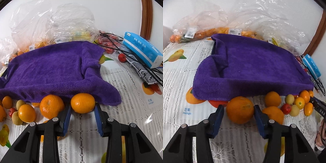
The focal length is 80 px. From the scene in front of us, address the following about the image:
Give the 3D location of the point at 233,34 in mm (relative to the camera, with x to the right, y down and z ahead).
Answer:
(-36, -162, 230)

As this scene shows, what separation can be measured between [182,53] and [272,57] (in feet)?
1.03

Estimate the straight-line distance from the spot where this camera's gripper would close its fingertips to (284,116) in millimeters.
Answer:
107

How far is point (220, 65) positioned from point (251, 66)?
80mm

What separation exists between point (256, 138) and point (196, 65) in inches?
7.77

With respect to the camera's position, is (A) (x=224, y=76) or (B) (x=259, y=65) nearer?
(A) (x=224, y=76)

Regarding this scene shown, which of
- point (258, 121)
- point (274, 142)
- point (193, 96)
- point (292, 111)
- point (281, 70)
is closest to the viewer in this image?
point (274, 142)

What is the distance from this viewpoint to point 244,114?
95 mm

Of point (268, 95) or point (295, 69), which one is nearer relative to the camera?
point (268, 95)

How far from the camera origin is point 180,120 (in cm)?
8.0

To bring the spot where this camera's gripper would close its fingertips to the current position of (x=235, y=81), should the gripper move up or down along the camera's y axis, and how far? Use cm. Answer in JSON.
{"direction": "up", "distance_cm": 4.5}

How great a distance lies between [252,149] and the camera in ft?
0.28

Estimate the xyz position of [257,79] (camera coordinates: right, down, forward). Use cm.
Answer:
(3.0, -0.4, 17.4)

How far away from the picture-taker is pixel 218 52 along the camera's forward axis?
177 mm

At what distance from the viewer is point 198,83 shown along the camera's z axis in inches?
4.18

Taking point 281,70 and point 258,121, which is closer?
point 258,121

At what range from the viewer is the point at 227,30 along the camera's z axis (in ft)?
0.89

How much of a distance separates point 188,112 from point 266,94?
5.59 inches

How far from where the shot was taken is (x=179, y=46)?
0.19 meters

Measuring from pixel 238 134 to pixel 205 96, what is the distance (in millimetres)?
83

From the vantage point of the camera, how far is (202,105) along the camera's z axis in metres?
0.11

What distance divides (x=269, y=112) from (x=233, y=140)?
0.225 ft

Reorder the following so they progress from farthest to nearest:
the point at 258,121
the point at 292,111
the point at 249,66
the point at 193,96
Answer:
the point at 249,66 > the point at 292,111 > the point at 193,96 > the point at 258,121

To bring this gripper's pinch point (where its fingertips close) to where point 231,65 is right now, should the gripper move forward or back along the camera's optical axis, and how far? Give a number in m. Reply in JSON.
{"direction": "forward", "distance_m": 0.052}

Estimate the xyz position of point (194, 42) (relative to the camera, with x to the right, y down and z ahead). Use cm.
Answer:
(-18.2, -15.2, 21.6)

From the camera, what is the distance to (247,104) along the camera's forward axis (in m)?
0.10

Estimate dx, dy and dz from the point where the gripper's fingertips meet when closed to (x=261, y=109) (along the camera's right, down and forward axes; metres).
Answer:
(0.043, 0.008, 0.011)
